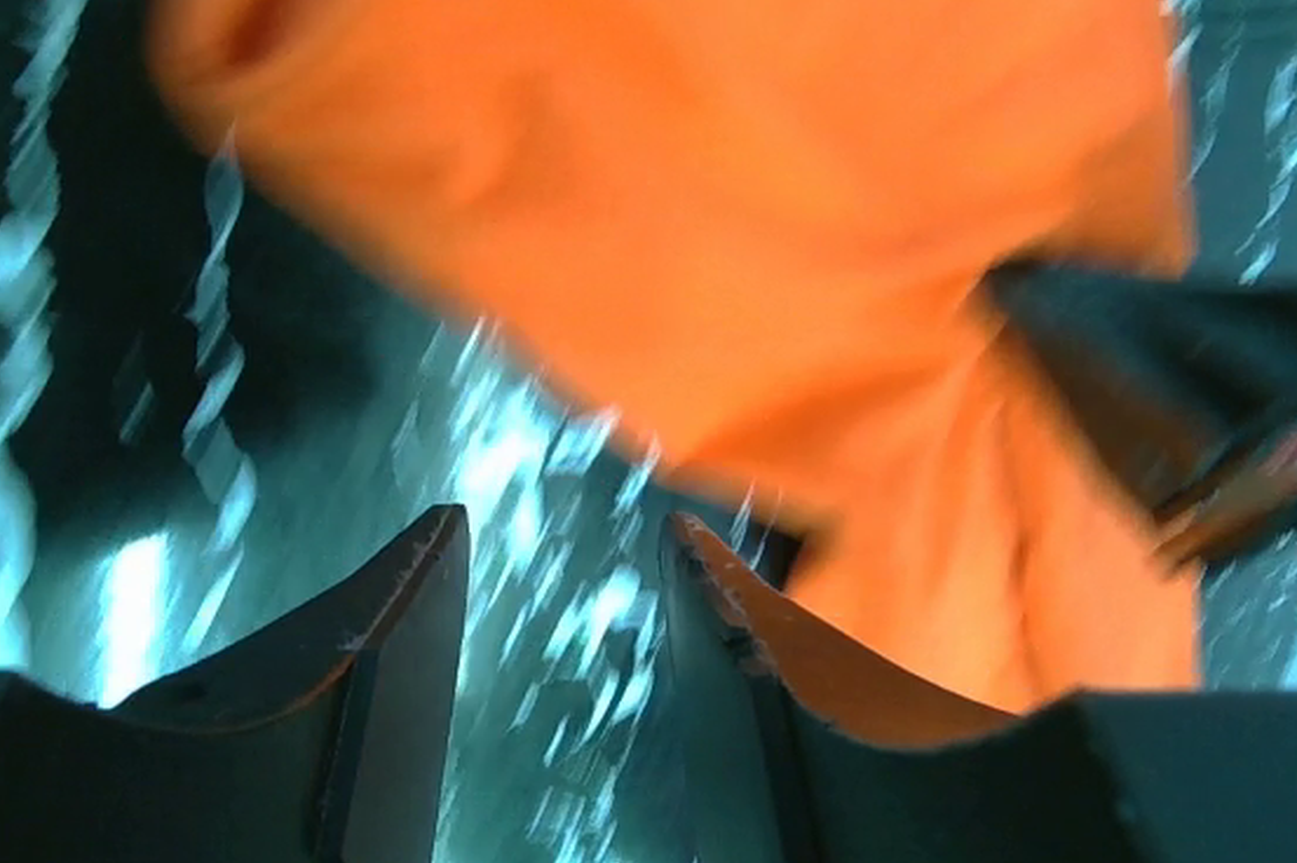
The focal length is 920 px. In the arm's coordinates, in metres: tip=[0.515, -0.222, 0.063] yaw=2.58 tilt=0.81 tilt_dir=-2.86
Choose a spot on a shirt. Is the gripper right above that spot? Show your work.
Shirt: pixel (714, 153)
Spot straight below the gripper: (438, 461)
Gap right in the image ≈ 0.059 m
Gap up in the image ≈ 0.061 m
Image right, in the arm's axes = (cos(yaw), sin(yaw)) = (cos(2.58), sin(2.58)) = (-0.846, 0.533)
Image up, in the arm's axes = (-sin(yaw), cos(yaw)) = (-0.533, -0.846)
Move = gap right × image right + gap up × image up = 0.059 × (-0.846, 0.533) + 0.061 × (-0.533, -0.846) = (-0.082, -0.020) m
Target = tip + move = (0.515, -0.222) + (-0.082, -0.020) = (0.433, -0.242) m
Length of the move = √((-0.082)² + (-0.020)²) = 0.084 m
Lined up (within 0.02 m)? 0.084 ≥ 0.02, so no
